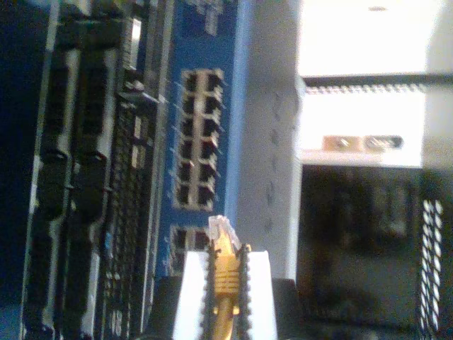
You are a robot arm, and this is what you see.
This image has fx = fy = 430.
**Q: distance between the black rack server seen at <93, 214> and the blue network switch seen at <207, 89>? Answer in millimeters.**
102 mm.

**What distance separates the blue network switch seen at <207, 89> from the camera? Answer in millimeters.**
260 mm.

